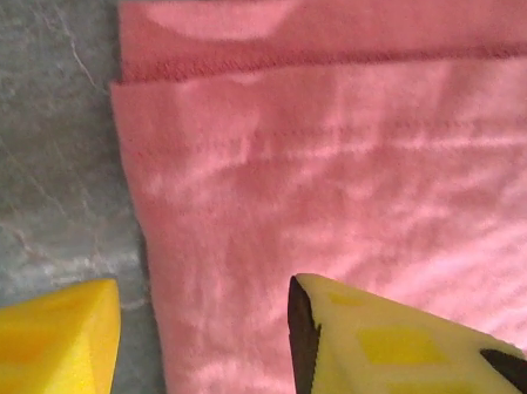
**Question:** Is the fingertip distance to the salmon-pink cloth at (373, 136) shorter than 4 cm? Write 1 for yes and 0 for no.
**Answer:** 0

